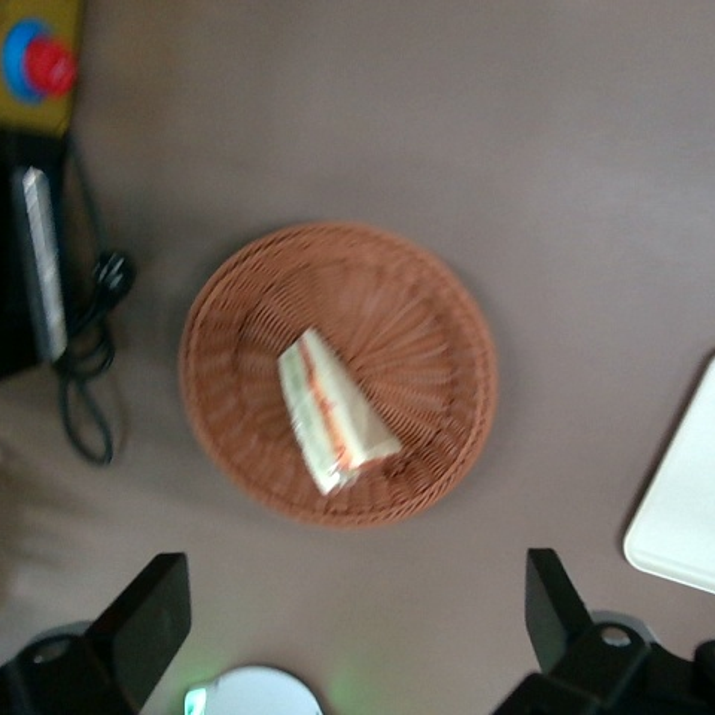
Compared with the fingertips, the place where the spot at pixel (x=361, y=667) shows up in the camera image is lower.
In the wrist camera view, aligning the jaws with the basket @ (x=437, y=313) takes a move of 2 cm to the right and 4 cm up.
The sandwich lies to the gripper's left.
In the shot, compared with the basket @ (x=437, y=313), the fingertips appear lower.
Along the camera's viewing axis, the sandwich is 50 cm out.
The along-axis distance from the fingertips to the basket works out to 39 cm.
